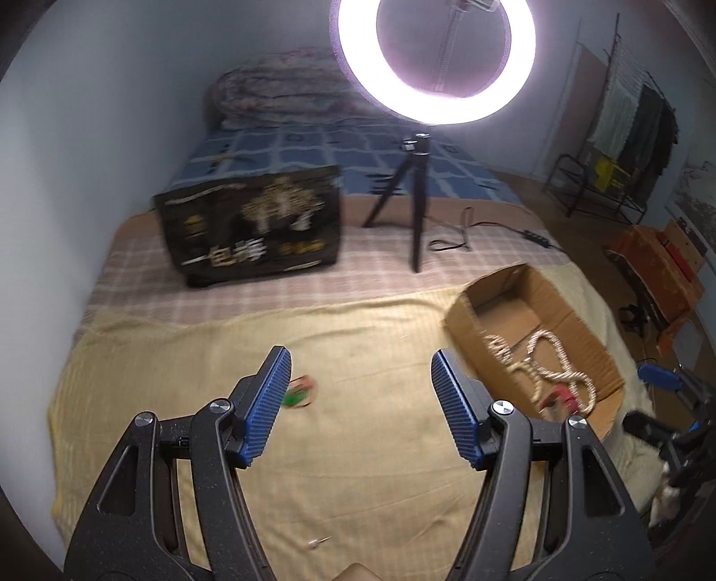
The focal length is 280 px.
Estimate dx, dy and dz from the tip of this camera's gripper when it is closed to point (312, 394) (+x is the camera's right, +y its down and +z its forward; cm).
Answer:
(-4.8, 8.2, 13.6)

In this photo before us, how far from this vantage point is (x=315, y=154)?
72.0 centimetres

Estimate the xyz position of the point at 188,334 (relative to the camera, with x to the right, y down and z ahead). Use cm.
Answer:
(-20.5, 6.3, 28.3)

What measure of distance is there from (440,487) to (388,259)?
32.4 centimetres

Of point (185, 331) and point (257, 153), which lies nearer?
point (185, 331)

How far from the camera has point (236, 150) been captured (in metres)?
0.73

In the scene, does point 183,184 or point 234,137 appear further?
point 234,137

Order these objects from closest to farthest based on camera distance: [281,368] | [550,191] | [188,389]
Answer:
1. [281,368]
2. [188,389]
3. [550,191]

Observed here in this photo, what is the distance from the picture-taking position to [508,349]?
0.32m

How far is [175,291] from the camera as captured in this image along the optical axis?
329 mm

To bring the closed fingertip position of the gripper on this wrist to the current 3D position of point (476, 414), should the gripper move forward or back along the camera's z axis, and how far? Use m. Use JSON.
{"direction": "back", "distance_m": 0.059}

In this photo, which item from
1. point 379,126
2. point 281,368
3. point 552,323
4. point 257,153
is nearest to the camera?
point 281,368

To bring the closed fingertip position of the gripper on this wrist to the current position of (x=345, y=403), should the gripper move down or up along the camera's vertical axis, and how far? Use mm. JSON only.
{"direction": "down", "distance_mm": 91}

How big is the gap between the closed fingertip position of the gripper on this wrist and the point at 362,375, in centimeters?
17.3

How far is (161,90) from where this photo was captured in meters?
0.43

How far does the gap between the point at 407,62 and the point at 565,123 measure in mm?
2276

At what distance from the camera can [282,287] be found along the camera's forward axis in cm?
36.2

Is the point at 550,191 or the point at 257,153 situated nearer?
the point at 257,153

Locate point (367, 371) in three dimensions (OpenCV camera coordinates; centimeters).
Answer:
(0.9, 9.8, 29.4)

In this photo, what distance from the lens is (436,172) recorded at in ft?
2.44

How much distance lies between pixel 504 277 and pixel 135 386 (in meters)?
0.50

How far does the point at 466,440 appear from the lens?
7.0 cm

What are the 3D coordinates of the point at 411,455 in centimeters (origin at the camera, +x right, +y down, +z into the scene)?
(5.2, 17.2, 23.2)

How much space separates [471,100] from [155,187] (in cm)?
69.9

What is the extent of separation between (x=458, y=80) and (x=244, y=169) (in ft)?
1.86

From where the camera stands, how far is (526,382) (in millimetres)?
291

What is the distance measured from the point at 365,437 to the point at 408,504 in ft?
0.28
